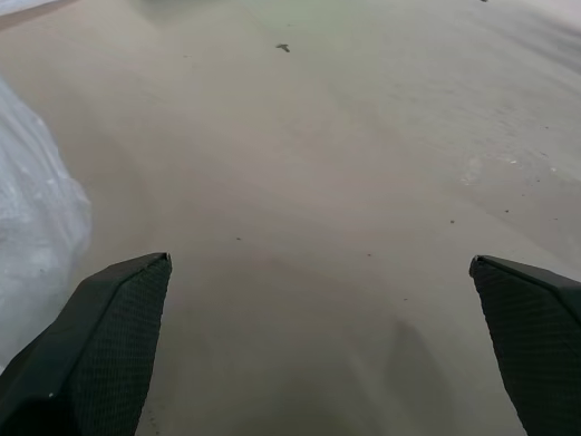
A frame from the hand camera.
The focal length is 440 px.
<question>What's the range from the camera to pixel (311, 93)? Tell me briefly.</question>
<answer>Pixel (311, 93) sits 0.19 meters from the camera.</answer>
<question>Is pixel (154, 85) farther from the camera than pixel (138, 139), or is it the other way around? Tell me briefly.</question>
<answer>When pixel (154, 85) and pixel (138, 139) are compared by camera distance, the farther is pixel (154, 85).</answer>
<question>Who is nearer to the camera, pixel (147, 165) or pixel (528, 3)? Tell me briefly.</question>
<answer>Looking at pixel (147, 165) and pixel (528, 3), the camera sits closer to pixel (147, 165).</answer>
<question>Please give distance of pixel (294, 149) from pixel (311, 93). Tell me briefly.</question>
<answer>From pixel (294, 149) to pixel (311, 93) it is 0.04 meters.</answer>
